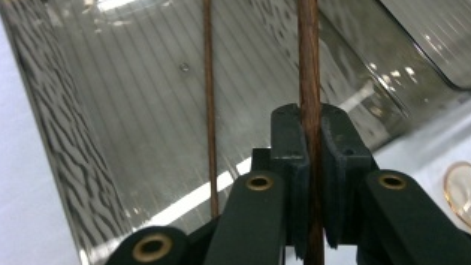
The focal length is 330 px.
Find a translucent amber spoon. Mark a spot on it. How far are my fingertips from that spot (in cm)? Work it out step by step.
Where the fingertips would meet: at (307, 129), depth ≈ 11.4 cm
Translucent amber spoon: at (462, 186), depth ≈ 22.6 cm
Ahead = object depth - fingertip depth = 22.6 - 11.4 = 11.2 cm
Right of the fingertips ≈ 11.9 cm
Down from the fingertips ≈ 4.7 cm
Distance = √(ahead² + right² + down²) = √(11.2² + 11.9² + 4.7²) = 17.0 cm
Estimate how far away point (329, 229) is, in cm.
8.2
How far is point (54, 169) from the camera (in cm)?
13.1
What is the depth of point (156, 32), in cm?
26.0
